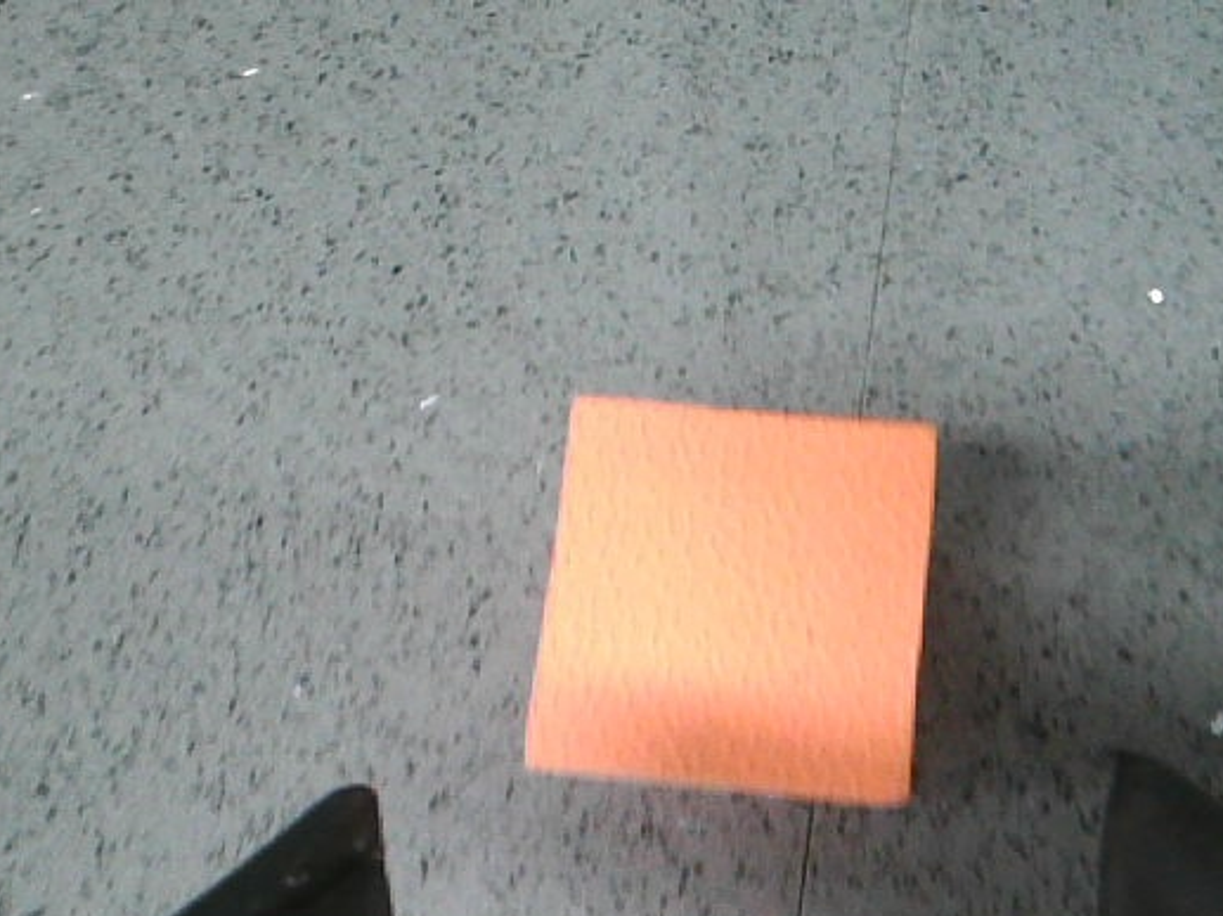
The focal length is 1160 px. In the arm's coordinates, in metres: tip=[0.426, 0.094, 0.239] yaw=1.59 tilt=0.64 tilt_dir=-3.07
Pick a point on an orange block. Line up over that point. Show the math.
Orange block: pixel (743, 550)
Where the gripper would land: (775, 868)
Error right in the picture ≈ -0.002 m
Error up in the picture ≈ 0.049 m
Picture right, in the arm's axes = (cos(yaw), sin(yaw)) = (cos(1.59), sin(1.59)) = (-0.019, 1.000)
Picture up, in the arm's axes = (-sin(yaw), cos(yaw)) = (-1.000, -0.019)
Move = error right · picture right + error up · picture up = -0.002 · (-0.019, 1.000) + 0.049 · (-1.000, -0.019) = (-0.049, -0.003) m
New position = tip + move = (0.426, 0.094) + (-0.049, -0.003) = (0.377, 0.091) m
Distance to move = √((-0.049)² + (-0.003)²) = 0.049 m
Lined up before the move (within 0.02 m)? 0.049 ≥ 0.02, so no
